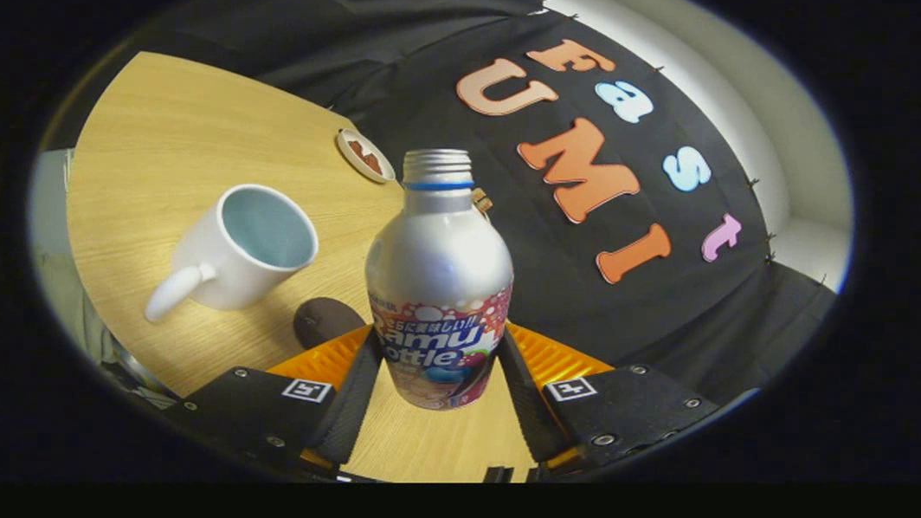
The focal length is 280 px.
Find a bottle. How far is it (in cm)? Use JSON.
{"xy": [438, 288], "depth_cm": 10.3}
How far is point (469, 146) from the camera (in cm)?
92.8
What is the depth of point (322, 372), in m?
0.092
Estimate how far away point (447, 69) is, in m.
0.976
